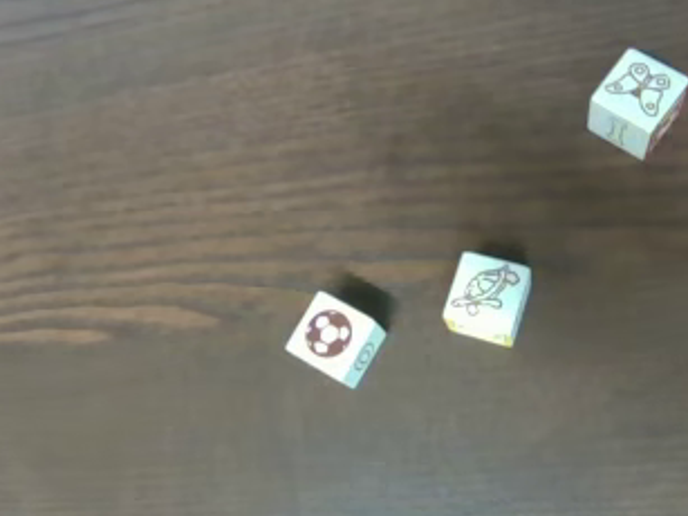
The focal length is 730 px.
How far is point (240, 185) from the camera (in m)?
0.379
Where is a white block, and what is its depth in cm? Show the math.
Location: (337, 339)
Endpoints: (303, 319), (372, 360)
Apparent span = √((372 − 303)² + (360 − 319)²) = 80 px
Real span ≈ 3.6 cm
Distance = focal length × real span / apparent span = 730 × 3.6 / 80 = 32.9 cm
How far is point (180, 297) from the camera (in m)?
0.373
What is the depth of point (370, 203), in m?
0.359
